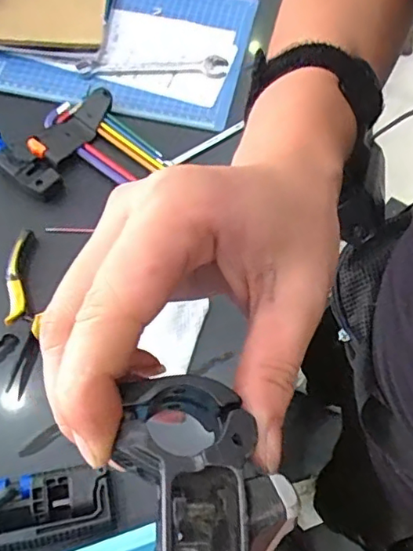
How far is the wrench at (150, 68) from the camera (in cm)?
64.4
